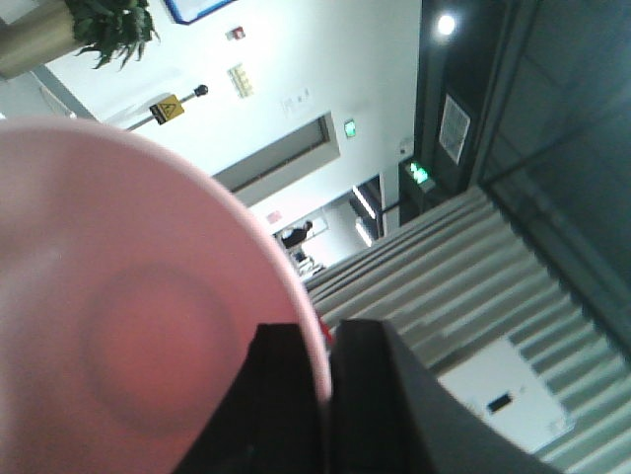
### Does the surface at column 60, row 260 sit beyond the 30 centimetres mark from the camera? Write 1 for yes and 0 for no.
0

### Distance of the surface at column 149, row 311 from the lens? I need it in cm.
The z-distance from the camera to the surface at column 149, row 311 is 16.4 centimetres.

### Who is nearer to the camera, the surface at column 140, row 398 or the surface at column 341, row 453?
Of the surface at column 140, row 398 and the surface at column 341, row 453, the shallower in depth is the surface at column 341, row 453.

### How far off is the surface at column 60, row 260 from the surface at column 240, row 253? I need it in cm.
The Euclidean distance from the surface at column 240, row 253 to the surface at column 60, row 260 measures 5.9 centimetres.

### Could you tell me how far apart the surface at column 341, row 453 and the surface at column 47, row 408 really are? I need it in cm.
The segment joining the surface at column 341, row 453 and the surface at column 47, row 408 has a length of 12.0 centimetres.

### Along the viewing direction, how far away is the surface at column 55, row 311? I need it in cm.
Measured from the camera, the surface at column 55, row 311 is 15.9 centimetres away.

